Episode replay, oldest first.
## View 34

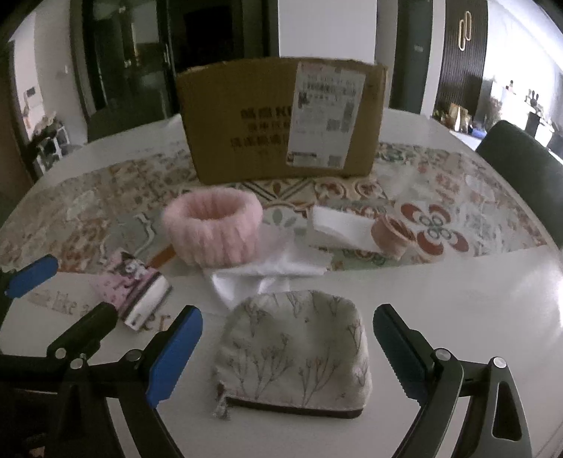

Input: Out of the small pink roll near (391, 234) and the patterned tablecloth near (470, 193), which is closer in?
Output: small pink roll
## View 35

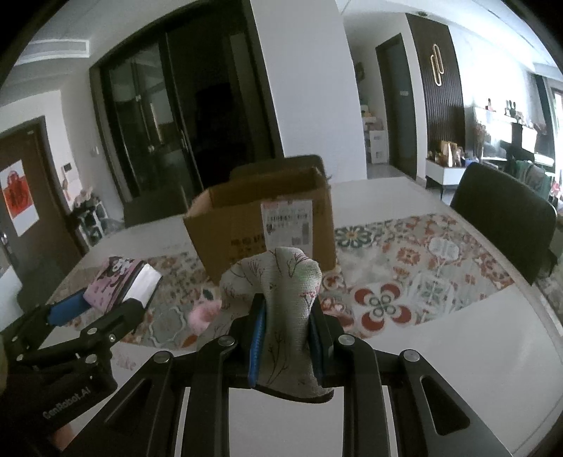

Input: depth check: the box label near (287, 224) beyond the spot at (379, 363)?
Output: yes
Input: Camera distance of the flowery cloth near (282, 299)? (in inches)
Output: 4.2
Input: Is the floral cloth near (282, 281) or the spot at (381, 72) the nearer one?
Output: floral cloth near (282, 281)
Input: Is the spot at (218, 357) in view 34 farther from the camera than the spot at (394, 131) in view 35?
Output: no
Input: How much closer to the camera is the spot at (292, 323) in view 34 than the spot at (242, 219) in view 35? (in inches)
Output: 7.1
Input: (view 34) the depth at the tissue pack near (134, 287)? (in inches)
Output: 5.9
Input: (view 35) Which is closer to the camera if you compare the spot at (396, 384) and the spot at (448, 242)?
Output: spot at (396, 384)
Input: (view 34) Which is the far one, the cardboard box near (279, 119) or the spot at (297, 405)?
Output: cardboard box near (279, 119)
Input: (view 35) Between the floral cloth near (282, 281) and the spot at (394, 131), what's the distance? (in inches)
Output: 147.4
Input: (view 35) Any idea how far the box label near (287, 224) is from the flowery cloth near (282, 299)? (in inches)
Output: 8.9
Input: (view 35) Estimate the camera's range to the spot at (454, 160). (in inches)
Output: 68.2
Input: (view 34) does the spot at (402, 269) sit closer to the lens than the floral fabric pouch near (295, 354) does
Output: no
